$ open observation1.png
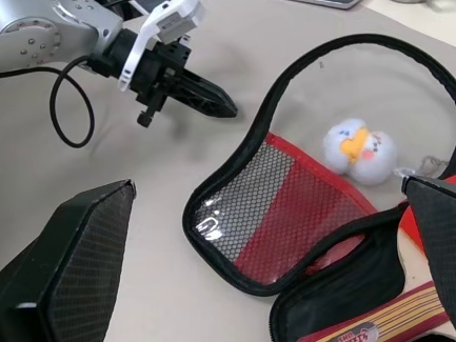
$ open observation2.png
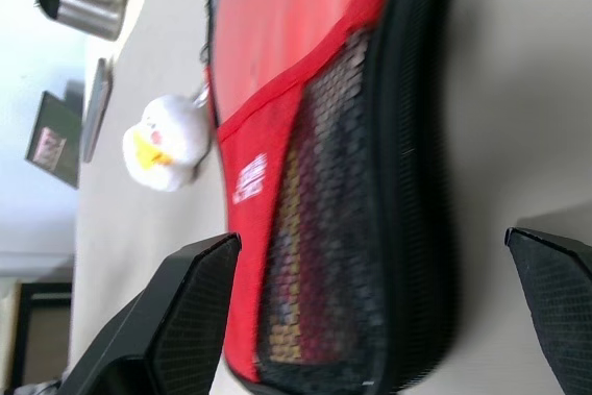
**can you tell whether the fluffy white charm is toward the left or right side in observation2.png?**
left

